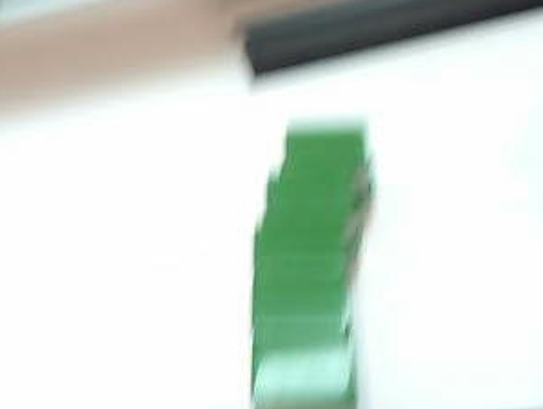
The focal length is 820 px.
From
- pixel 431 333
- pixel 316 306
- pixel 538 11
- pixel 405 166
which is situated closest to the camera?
pixel 316 306

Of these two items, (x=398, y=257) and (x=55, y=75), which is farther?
(x=55, y=75)

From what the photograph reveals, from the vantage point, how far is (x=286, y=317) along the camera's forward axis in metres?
0.372

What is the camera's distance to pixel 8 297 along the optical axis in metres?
0.443

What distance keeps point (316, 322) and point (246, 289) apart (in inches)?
2.93

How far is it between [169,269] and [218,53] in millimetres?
178

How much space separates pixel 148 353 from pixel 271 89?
0.648ft

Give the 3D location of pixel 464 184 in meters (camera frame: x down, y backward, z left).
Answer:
(-0.011, -0.468, -0.104)

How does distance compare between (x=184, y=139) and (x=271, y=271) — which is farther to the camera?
(x=184, y=139)

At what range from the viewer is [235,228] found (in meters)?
0.462

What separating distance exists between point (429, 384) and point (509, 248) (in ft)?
0.292

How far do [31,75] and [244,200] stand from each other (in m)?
0.197

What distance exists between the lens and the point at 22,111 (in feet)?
1.769

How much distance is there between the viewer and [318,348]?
36.1 cm

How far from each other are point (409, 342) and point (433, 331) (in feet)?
0.042

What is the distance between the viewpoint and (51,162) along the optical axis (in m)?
0.507

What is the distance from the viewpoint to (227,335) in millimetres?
419

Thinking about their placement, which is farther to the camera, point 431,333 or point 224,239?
point 224,239

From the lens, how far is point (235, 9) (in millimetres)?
585

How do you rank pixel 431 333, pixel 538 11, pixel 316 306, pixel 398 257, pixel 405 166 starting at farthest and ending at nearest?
pixel 538 11 → pixel 405 166 → pixel 398 257 → pixel 431 333 → pixel 316 306

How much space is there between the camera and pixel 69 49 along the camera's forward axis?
1.889 feet

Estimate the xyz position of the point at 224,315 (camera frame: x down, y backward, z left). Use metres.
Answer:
(0.057, -0.427, 0.024)

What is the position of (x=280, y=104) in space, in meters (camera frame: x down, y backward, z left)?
(-0.063, -0.521, -0.006)
